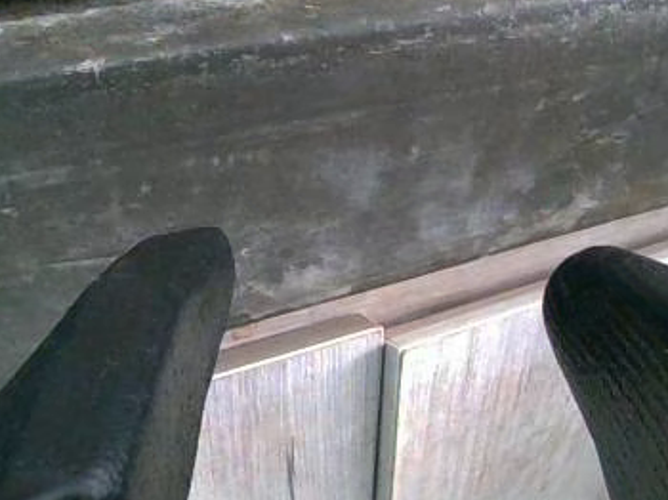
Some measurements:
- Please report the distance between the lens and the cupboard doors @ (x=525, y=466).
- 29.2 centimeters
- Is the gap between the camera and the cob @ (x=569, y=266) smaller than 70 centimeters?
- Cob not visible
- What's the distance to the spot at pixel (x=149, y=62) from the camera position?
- 14.7 centimeters
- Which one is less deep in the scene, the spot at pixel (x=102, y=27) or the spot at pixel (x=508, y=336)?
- The spot at pixel (x=102, y=27)
